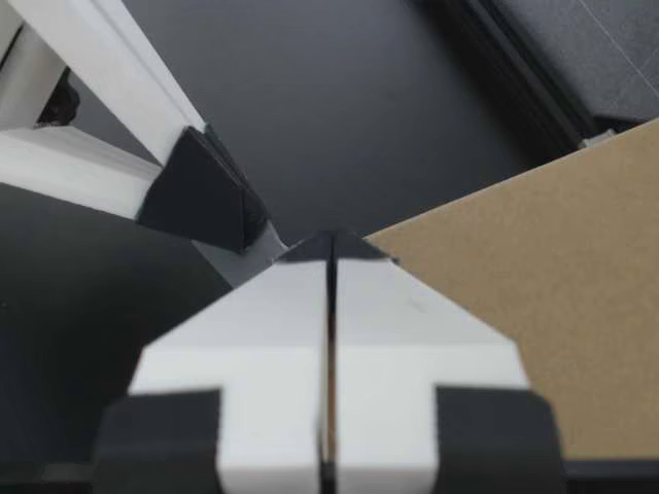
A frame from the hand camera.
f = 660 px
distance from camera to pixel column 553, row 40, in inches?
approximately 13.2 inches
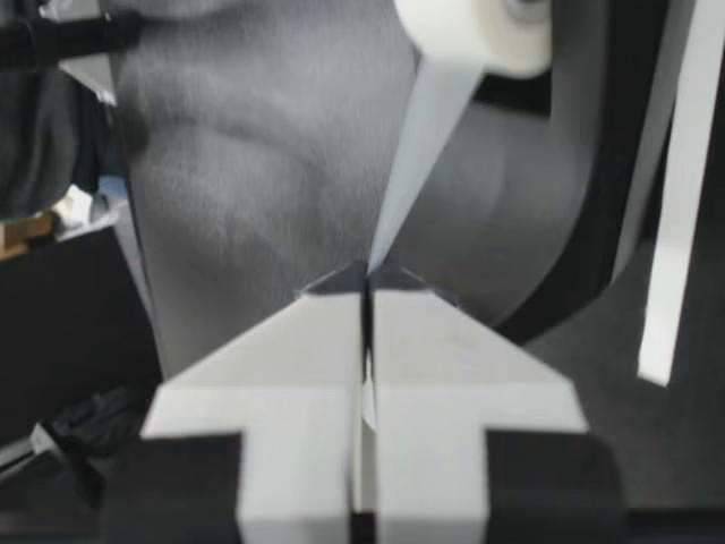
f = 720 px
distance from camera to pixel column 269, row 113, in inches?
approximately 11.5 inches
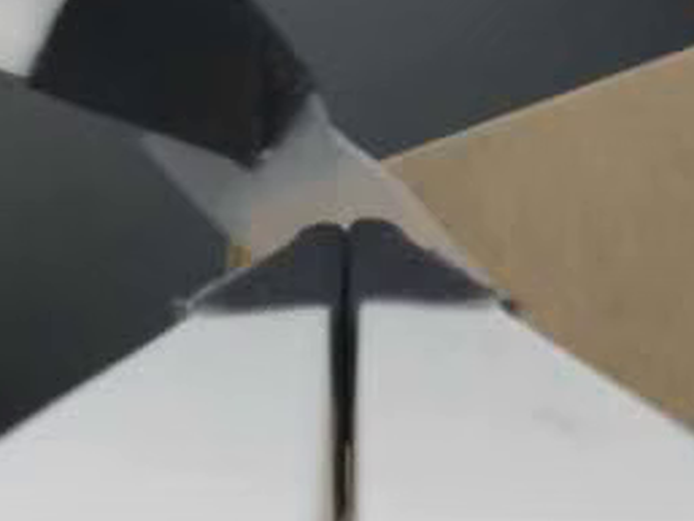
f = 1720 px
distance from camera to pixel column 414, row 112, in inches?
approximately 14.6 inches
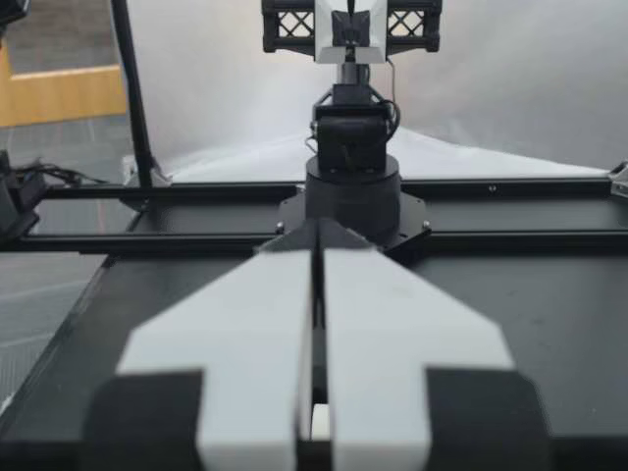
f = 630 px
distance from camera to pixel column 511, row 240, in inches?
approximately 30.7 inches
